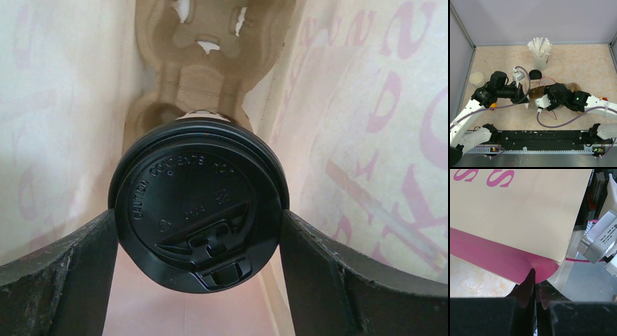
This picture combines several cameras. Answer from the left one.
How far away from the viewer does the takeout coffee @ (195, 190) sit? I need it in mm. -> 133
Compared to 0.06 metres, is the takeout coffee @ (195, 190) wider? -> yes
